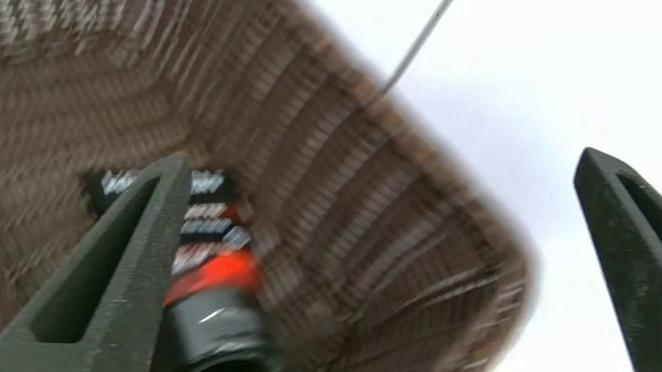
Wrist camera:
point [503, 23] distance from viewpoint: 22.8 centimetres.
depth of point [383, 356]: 23.0 centimetres.
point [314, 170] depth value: 29.0 centimetres.
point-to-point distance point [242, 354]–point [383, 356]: 6.0 centimetres.
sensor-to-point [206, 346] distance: 20.1 centimetres.
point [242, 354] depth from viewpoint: 20.5 centimetres.
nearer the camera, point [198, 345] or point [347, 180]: Point [198, 345].
